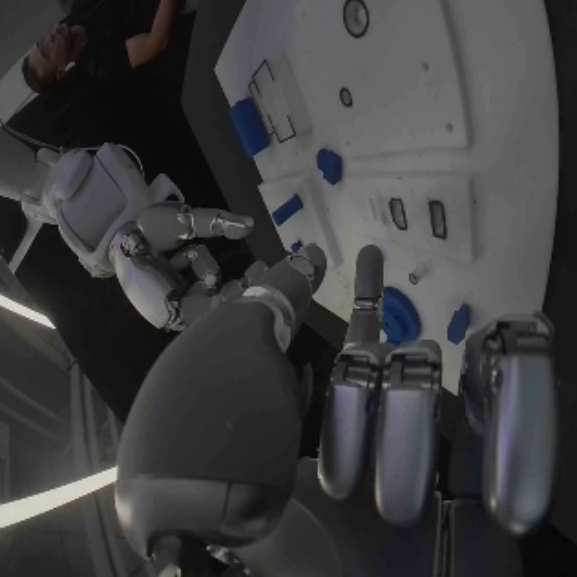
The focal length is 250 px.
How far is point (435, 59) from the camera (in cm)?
9.3
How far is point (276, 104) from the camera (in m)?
0.210
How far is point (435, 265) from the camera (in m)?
0.193
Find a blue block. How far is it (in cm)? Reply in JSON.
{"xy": [243, 115], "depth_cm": 25.9}
